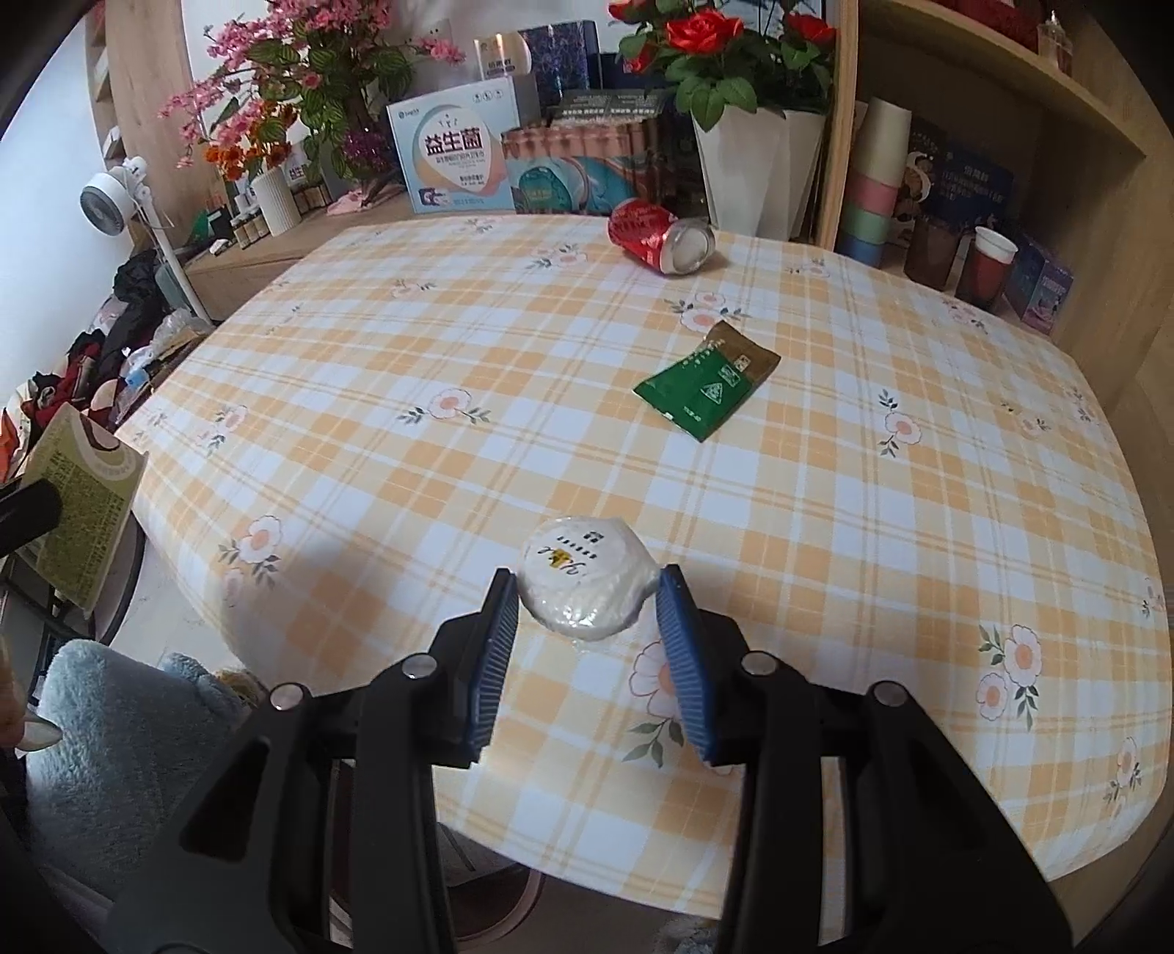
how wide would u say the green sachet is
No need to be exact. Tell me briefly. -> Around 2 in, I'd say.
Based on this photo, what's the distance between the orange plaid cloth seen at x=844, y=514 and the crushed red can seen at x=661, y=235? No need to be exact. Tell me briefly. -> Somewhere around 11 in.
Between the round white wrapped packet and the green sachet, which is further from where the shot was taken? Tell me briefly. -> That's the green sachet.
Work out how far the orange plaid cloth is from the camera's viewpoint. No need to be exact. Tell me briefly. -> Estimated at 9 in.
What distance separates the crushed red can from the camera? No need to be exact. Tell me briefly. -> I'd say 14 in.
